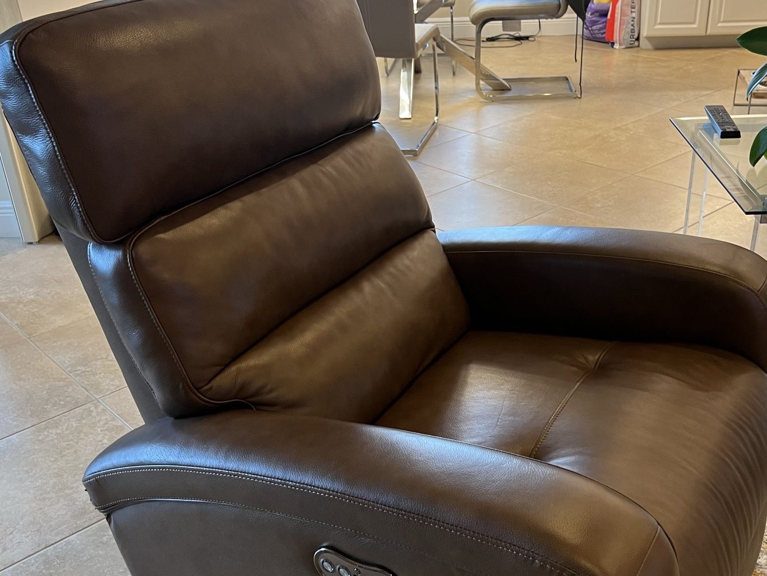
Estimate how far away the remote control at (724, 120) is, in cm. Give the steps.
Edges: (710, 105), (732, 139)
Actual span across the line of sight ≈ 10.3 cm
Span in the image = sqrt((732 - 710)^2 + (139 - 105)^2) = 40 px
Focal length ≈ 850 px
Distance from the camera = focal length * actual span / span in the image = 850 * 10.3 / 40 = 218.9 cm
